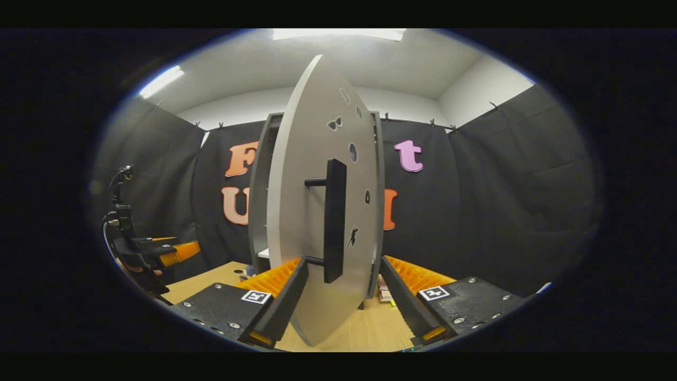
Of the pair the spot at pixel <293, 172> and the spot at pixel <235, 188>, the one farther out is the spot at pixel <235, 188>.
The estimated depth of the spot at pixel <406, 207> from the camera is 1010 millimetres.
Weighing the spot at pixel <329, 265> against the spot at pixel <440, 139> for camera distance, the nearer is the spot at pixel <329, 265>.
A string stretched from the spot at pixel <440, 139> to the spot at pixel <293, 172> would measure 1291 millimetres.
